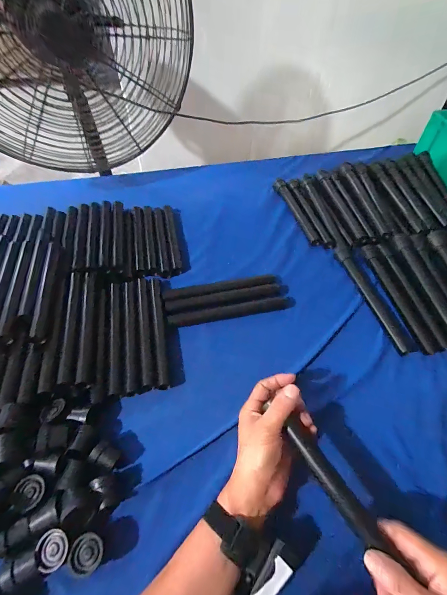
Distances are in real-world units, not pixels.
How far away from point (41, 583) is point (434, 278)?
2.410 feet

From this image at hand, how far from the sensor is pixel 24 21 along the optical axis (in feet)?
1.75

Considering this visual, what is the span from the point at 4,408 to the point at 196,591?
32.1cm

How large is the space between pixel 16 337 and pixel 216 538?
1.339 feet

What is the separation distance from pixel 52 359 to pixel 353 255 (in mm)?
612

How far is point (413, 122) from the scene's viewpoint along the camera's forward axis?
112.9 centimetres

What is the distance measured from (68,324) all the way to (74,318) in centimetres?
1.6

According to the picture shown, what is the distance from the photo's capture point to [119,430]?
0.39m

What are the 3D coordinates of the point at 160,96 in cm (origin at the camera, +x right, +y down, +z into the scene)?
(-16.2, -51.3, 71.3)

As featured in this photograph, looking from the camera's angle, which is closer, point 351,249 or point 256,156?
point 351,249

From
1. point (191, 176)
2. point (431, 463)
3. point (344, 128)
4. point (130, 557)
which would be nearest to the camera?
point (130, 557)

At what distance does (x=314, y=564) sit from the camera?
323 mm

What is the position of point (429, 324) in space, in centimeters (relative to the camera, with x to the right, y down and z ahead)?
(36.9, 4.8, 50.1)

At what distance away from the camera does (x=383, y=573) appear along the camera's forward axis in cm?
25.9

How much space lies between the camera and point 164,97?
2.355ft

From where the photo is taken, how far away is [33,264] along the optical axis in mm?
540

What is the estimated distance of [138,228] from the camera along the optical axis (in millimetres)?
671

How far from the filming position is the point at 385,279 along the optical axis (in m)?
0.58

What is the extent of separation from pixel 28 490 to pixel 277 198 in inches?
29.96

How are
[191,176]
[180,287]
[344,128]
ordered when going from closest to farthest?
1. [180,287]
2. [191,176]
3. [344,128]

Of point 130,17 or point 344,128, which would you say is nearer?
point 130,17

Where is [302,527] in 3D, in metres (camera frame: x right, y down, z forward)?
(0.096, 0.280, 0.339)
